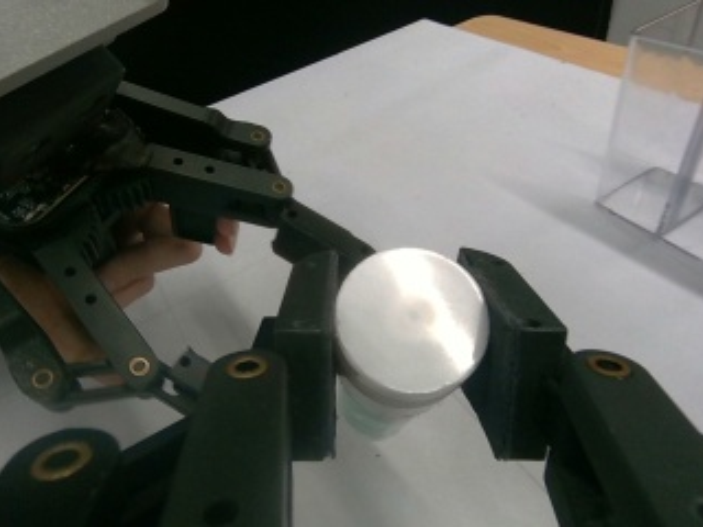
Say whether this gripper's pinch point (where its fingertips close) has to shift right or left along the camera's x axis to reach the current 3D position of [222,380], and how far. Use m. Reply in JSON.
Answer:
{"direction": "left", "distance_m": 0.027}

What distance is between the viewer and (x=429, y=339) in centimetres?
8.1

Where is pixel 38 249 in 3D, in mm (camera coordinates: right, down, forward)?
(-85, -4, 129)

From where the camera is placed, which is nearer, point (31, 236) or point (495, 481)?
point (31, 236)

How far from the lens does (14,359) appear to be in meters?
0.12

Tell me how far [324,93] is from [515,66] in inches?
7.09

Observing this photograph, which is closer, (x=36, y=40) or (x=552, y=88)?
(x=36, y=40)

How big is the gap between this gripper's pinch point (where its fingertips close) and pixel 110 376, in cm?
8.4

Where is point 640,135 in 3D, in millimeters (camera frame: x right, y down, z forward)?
(145, -64, 237)

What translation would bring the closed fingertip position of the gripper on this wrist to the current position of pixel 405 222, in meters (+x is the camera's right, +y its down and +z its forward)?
(0.025, -0.035, 0.194)

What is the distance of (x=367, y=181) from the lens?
348 mm

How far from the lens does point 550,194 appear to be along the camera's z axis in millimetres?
300

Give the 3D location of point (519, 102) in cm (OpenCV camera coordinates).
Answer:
(13.8, -13.2, 38.9)

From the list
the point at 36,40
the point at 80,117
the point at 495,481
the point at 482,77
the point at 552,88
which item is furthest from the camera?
the point at 482,77

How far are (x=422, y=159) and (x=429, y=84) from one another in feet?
0.40

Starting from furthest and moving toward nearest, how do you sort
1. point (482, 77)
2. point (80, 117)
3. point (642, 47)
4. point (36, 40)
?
point (482, 77) → point (642, 47) → point (80, 117) → point (36, 40)

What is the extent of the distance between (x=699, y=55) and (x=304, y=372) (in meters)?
0.22

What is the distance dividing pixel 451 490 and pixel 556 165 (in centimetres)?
22.9

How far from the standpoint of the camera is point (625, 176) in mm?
257

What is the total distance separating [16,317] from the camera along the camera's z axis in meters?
0.12

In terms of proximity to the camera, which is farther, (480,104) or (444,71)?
(444,71)

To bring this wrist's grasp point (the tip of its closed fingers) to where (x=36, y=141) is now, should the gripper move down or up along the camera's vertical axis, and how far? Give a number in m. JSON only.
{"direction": "up", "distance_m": 0.037}

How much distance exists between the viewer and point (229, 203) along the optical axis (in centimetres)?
16.1

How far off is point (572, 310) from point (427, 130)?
0.682 feet

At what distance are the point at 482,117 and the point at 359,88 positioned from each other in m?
0.14

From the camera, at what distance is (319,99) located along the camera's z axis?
45.7 centimetres

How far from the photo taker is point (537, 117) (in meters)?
0.37
